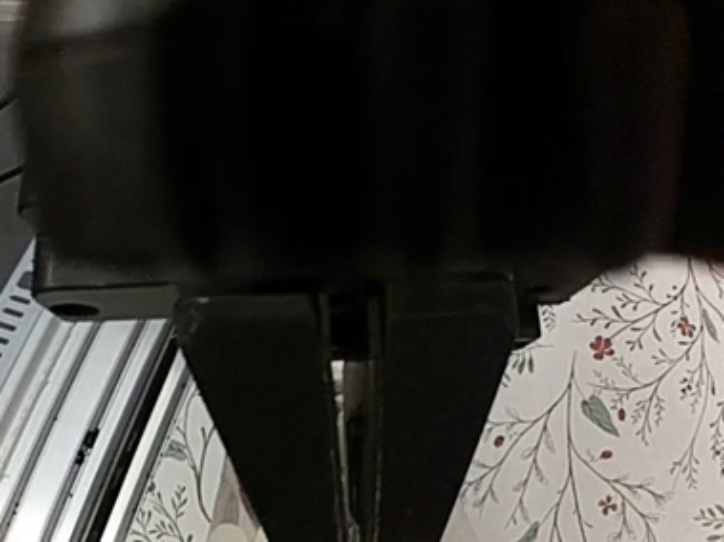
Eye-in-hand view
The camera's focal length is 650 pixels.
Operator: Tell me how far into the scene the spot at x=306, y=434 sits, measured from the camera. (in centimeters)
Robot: 8.7 cm, roughly.
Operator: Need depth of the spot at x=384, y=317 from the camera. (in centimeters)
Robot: I'd estimate 9.1 cm.
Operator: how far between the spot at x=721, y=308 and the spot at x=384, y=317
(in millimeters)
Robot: roughly 449 mm
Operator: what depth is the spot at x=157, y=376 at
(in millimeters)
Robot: Somewhere near 391 mm.
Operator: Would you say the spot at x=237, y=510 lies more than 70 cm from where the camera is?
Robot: No.
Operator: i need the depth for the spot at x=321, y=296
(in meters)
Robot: 0.089 m from the camera.
